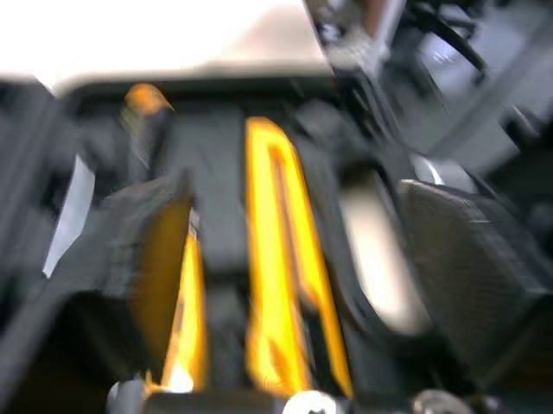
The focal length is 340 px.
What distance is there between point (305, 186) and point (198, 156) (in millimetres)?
71

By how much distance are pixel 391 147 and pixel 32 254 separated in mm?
219

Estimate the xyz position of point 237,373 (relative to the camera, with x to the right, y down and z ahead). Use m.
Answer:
(-0.016, 0.067, 0.134)

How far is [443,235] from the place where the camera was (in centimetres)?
7.6

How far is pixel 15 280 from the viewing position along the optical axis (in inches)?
6.16

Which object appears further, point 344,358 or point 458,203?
point 344,358

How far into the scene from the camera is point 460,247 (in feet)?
0.23

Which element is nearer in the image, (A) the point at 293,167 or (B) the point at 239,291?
(B) the point at 239,291

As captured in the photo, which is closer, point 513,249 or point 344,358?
point 513,249

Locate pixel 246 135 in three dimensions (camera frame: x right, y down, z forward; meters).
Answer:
(-0.021, -0.048, 0.232)

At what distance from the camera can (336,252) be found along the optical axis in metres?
0.17

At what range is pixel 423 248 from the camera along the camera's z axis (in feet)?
0.29

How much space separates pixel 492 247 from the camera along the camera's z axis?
0.201 ft

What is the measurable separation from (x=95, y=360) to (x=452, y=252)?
7.4cm

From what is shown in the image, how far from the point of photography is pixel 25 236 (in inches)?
6.78

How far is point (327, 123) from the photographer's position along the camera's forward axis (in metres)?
0.25

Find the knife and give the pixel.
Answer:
(276, 285)
